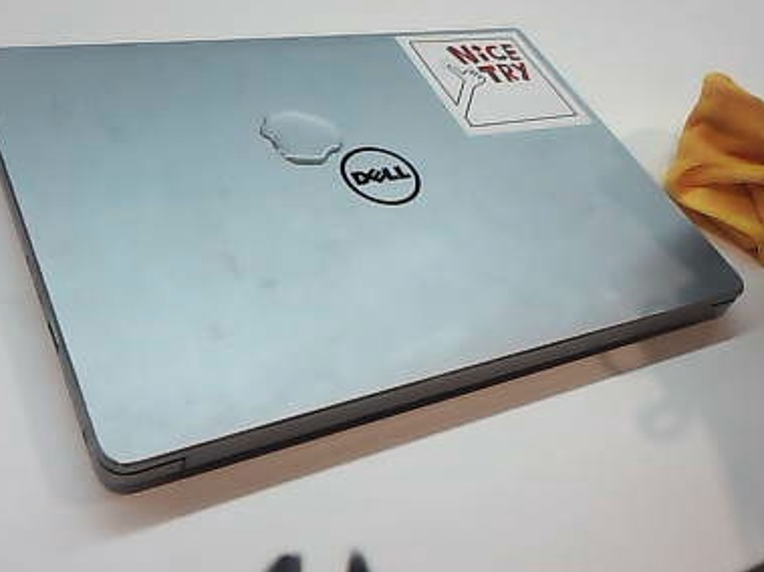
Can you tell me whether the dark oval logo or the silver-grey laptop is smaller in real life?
the dark oval logo
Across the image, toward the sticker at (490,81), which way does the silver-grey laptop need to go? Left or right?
right
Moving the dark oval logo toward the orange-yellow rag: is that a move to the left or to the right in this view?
right
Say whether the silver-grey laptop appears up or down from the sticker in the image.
down
